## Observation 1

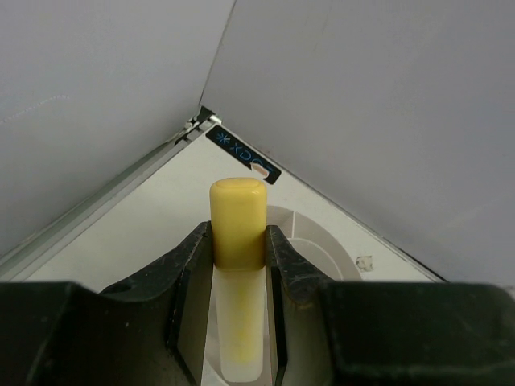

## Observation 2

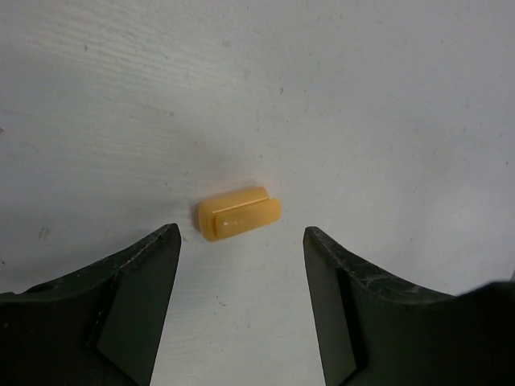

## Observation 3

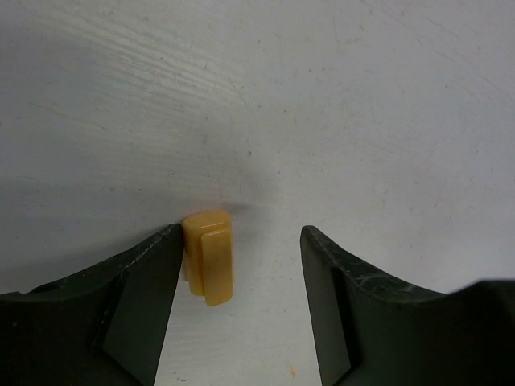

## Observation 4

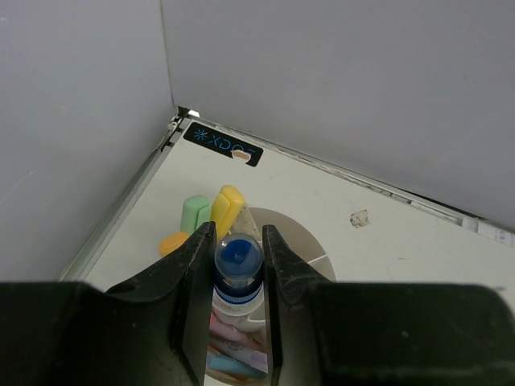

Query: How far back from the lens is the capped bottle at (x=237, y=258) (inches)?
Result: about 4.9 inches
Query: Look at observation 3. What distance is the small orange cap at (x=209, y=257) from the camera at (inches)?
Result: about 5.8 inches
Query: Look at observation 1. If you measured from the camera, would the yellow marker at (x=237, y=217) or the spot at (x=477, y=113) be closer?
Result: the yellow marker at (x=237, y=217)
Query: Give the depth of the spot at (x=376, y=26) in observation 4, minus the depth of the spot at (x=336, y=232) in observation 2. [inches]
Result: 2.0 inches
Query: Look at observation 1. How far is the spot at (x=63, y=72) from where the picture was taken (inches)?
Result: about 8.3 inches
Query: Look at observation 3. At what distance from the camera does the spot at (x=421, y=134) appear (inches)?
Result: about 8.6 inches
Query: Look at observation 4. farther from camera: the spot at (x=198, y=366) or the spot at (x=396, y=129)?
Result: the spot at (x=396, y=129)
